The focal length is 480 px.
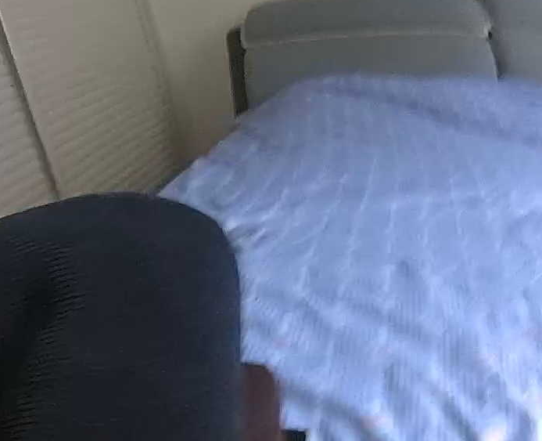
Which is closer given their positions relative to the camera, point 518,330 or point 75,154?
point 518,330

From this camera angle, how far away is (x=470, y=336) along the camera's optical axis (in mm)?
446

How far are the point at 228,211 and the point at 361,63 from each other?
1001 millimetres

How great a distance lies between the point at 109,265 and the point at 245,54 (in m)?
1.773

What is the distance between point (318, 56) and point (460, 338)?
1.366 meters

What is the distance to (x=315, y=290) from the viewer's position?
55.0cm

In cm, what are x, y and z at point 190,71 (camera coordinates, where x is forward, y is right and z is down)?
(209.3, -32.4, -67.9)

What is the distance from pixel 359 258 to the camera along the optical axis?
0.607 meters

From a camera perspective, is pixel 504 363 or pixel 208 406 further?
pixel 504 363

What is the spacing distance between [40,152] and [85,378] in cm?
145.3

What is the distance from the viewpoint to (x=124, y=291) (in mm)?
105

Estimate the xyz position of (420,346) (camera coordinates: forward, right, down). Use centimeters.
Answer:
(44.1, 14.8, 11.1)

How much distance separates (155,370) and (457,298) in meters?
0.473

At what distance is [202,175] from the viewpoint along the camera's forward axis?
3.438ft

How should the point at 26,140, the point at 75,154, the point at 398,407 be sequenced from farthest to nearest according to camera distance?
the point at 75,154
the point at 26,140
the point at 398,407

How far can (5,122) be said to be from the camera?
4.039 feet

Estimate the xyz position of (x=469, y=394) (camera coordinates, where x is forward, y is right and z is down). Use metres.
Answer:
(0.378, 0.181, 0.136)

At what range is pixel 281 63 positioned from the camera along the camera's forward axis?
1679 mm

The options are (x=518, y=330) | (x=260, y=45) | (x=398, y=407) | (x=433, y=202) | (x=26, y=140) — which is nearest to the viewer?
(x=398, y=407)

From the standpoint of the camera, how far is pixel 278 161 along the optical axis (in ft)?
3.484

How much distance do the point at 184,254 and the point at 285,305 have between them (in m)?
0.422

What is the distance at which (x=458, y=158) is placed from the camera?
92.5 centimetres
